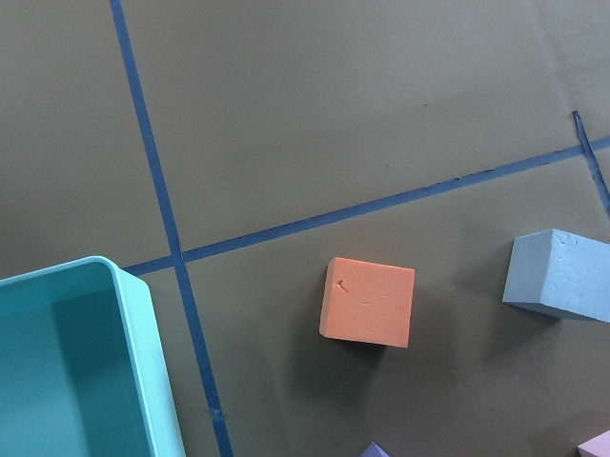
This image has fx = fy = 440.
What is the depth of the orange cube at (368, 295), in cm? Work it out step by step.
True size ≈ 5.9 cm
Endpoints: (362, 341), (373, 262)
Size in pixels = √((373 − 362)² + (341 − 262)²) = 80 px
Depth = focal length × true size / size in pixels = 440 × 5.9 / 80 = 32.5 cm
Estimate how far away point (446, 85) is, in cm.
43.3
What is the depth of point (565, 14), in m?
0.46
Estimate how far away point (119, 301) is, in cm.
28.5
